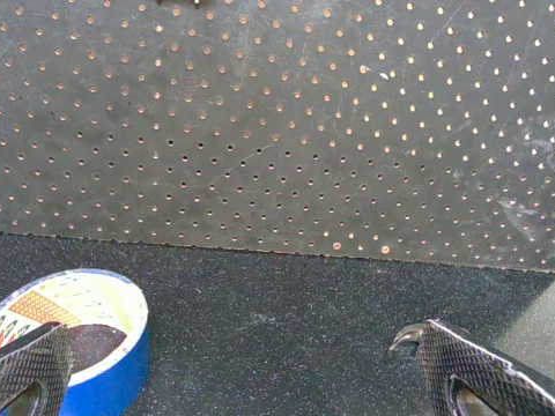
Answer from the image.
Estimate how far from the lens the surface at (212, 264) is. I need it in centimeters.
In camera coordinates, the surface at (212, 264) has a depth of 34.6 centimeters.
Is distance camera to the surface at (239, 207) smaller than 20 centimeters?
No
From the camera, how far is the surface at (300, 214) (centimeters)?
The surface at (300, 214) appears at a camera distance of 35.6 centimeters.
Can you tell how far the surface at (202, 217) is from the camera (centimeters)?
The camera sees the surface at (202, 217) at a depth of 34.8 centimeters.
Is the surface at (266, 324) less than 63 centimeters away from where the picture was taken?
Yes
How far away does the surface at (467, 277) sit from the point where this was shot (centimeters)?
Seen from the camera, the surface at (467, 277) lies at a depth of 39.0 centimeters.
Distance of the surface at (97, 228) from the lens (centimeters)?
The range from the camera to the surface at (97, 228) is 34.3 centimeters.
